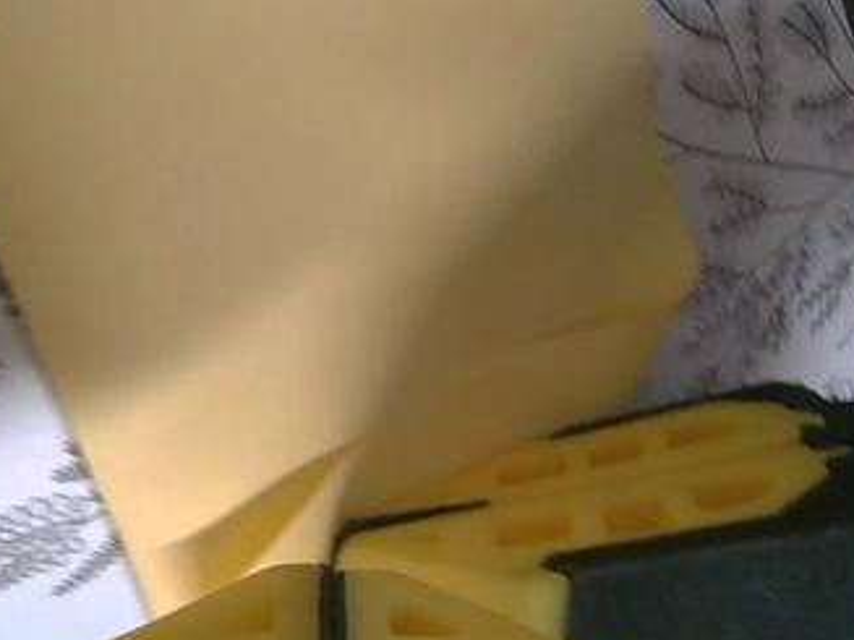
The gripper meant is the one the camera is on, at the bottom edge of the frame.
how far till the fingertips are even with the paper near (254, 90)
45mm ahead.
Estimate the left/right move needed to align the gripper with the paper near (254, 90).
It comes to 9mm left.
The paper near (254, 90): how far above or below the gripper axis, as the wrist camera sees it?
About 36mm up.
